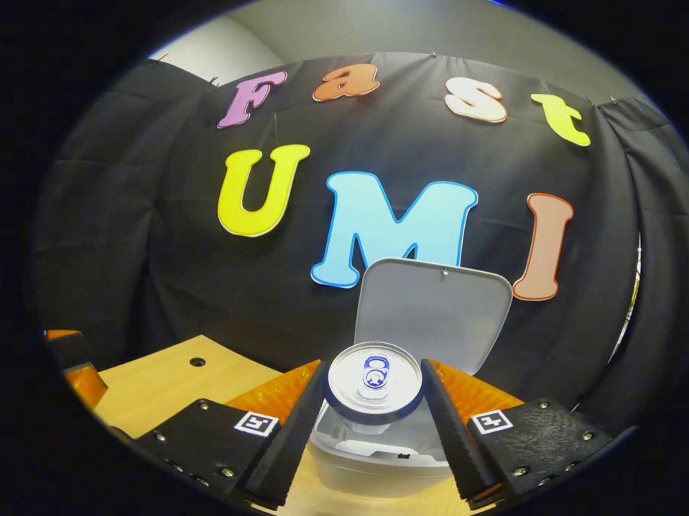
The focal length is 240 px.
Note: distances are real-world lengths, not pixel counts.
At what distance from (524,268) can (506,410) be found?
494 millimetres

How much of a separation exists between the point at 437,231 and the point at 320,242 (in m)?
0.261

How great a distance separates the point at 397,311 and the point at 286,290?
370 mm

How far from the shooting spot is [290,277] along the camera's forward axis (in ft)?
1.834

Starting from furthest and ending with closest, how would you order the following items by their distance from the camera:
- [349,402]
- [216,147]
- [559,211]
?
[216,147]
[559,211]
[349,402]

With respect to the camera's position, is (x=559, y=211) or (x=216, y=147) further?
(x=216, y=147)

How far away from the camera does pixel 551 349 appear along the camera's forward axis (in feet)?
1.257

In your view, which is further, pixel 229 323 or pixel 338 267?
pixel 229 323

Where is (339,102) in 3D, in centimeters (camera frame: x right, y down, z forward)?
(-3.4, -51.6, 51.8)

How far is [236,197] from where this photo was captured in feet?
1.951

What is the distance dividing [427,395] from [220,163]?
0.830 metres

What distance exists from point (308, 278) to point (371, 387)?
44.3cm

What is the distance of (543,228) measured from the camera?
373 millimetres

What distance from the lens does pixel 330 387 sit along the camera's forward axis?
115 millimetres

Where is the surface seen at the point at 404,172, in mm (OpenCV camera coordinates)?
(128, -219, 467)

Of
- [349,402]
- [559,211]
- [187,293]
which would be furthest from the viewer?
[187,293]

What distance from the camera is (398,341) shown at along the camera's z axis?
0.275 metres

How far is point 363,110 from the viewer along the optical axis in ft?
1.637

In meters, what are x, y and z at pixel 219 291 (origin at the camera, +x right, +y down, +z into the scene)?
(-0.403, 0.116, 0.643)

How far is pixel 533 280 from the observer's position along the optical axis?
1.302 feet

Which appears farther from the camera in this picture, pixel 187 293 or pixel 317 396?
pixel 187 293

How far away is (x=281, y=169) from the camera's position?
55.4 cm

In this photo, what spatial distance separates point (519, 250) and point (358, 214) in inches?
14.92
